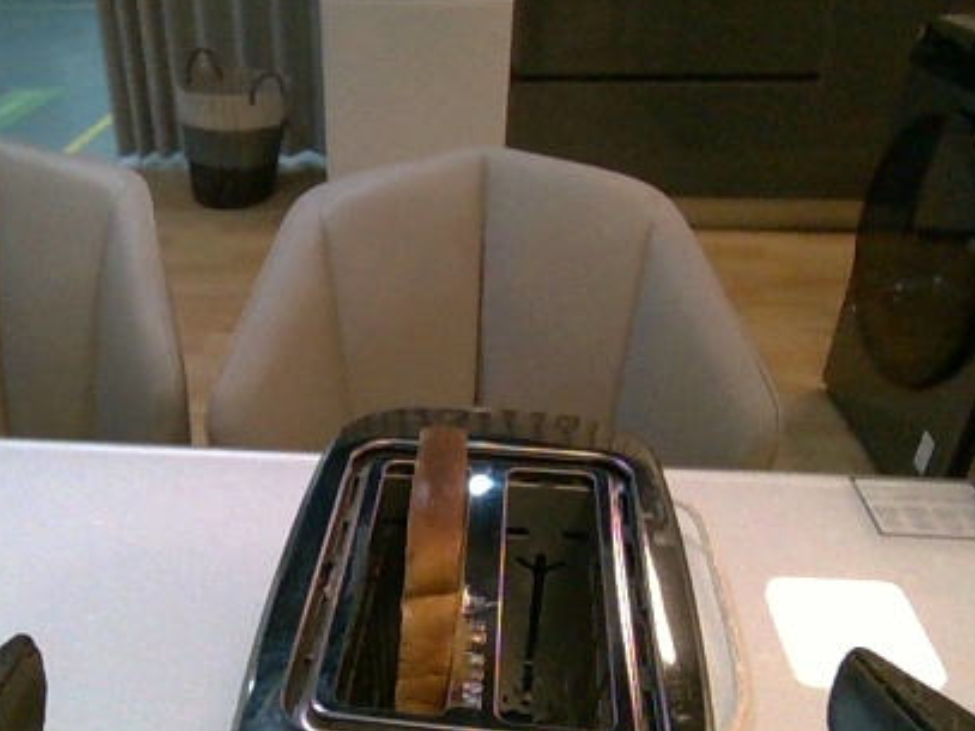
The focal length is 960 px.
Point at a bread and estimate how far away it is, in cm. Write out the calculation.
Location: (430, 566)
Edges: (405, 568), (465, 572)
Apparent size = √((465 − 405)² + (572 − 568)²) = 60 px
Actual size ≈ 2.0 cm
Distance from the camera = focal length × actual size ÷ apparent size = 960 × 2.0 ÷ 60 = 32.0 cm
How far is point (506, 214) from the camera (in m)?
0.884
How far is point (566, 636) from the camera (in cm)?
44.4
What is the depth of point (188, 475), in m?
0.759
